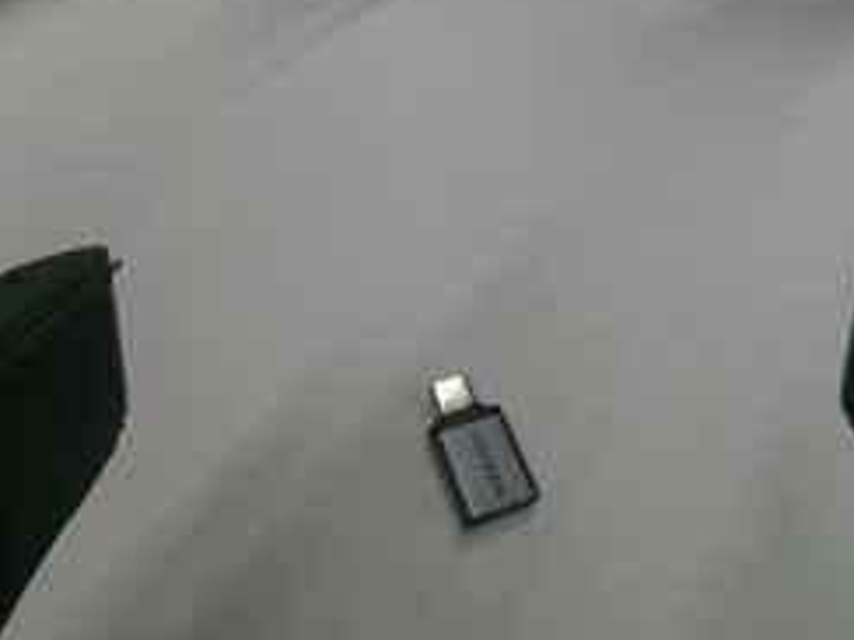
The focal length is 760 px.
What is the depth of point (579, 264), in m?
0.17
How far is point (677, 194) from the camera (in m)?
0.19
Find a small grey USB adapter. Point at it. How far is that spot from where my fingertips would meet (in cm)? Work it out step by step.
Where the fingertips would meet: pixel (468, 278), depth ≈ 11.4 cm
Small grey USB adapter: pixel (470, 442), depth ≈ 13.9 cm
Ahead = object depth − fingertip depth = 13.9 − 11.4 = 2.5 cm
Right of the fingertips ≈ 0.3 cm
Down from the fingertips ≈ 3.2 cm
Straight-line distance = √(ahead² + right² + down²) = √(2.5² + 0.3² + 3.2²) = 4.1 cm
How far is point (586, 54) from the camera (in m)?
0.22
